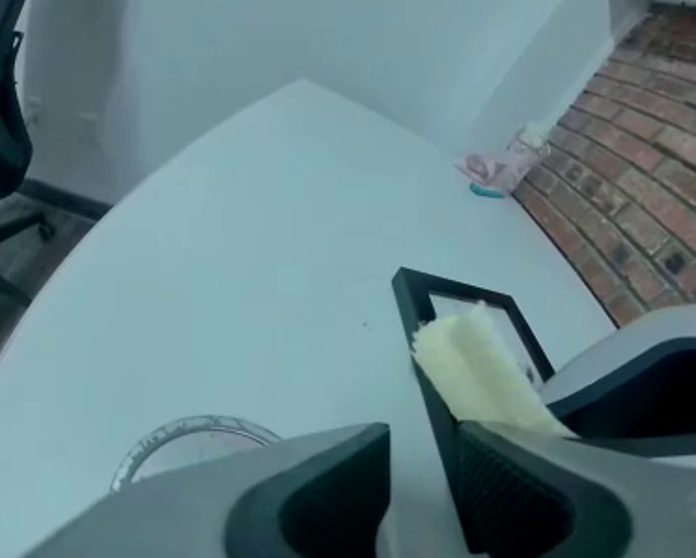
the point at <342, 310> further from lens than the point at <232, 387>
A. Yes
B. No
A
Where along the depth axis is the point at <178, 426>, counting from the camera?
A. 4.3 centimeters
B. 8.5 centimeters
B
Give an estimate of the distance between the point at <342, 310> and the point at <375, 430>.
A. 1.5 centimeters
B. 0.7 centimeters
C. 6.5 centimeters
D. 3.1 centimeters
C
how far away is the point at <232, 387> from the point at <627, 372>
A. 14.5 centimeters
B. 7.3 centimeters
A
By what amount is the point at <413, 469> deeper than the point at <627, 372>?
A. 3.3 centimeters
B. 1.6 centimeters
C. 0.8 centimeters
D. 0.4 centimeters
A
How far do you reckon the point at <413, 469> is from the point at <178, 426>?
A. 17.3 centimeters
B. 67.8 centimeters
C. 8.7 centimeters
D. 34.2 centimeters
C
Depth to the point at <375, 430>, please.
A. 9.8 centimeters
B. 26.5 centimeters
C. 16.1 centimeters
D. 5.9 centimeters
A
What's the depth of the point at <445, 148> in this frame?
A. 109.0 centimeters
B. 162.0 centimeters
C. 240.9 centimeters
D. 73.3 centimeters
D
